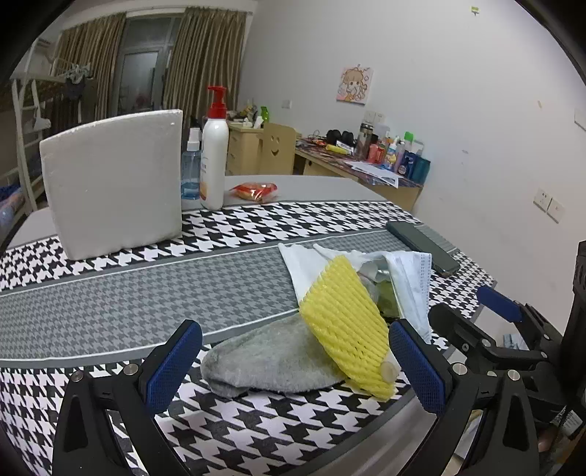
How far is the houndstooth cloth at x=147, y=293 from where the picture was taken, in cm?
18.8 centimeters
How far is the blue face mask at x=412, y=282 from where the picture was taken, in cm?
16.7 centimeters
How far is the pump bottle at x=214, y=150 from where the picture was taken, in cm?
29.1 centimeters
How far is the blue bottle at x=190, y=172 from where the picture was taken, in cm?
34.6 centimeters
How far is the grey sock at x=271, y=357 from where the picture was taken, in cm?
15.5 centimeters
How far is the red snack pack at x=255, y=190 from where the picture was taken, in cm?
39.3 centimeters
